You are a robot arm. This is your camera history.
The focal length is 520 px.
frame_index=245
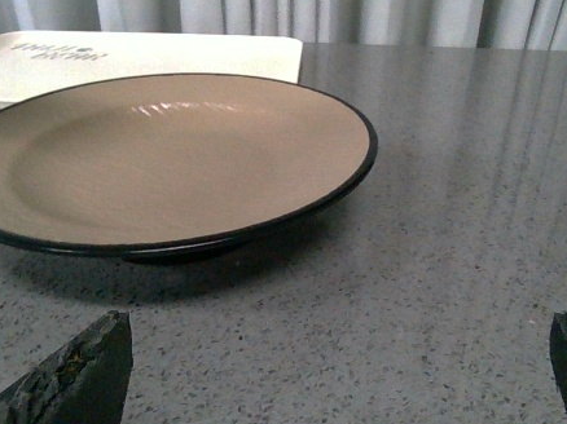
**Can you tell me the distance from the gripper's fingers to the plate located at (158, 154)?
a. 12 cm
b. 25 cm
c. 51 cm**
b

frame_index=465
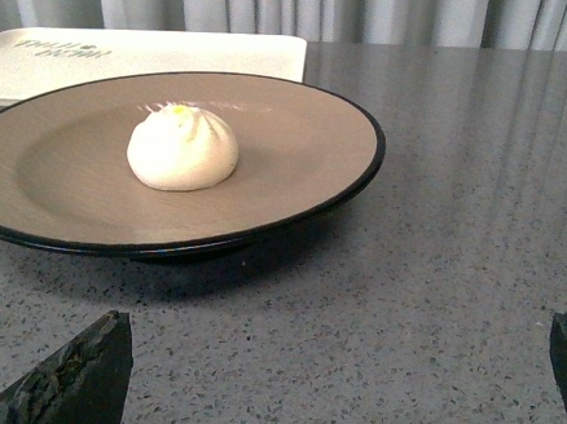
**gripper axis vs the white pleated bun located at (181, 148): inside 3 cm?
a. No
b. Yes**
a

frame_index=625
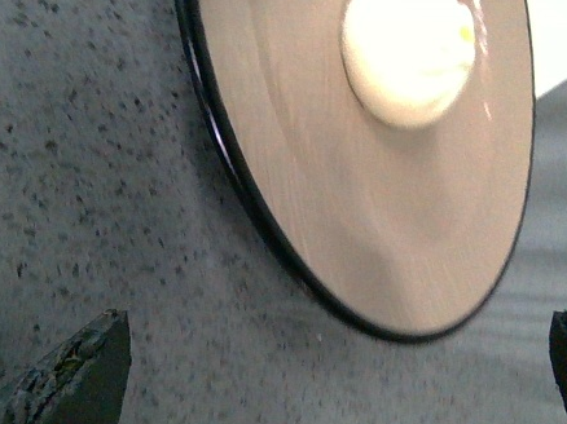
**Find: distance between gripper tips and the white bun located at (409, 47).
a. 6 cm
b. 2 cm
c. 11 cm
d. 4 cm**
c

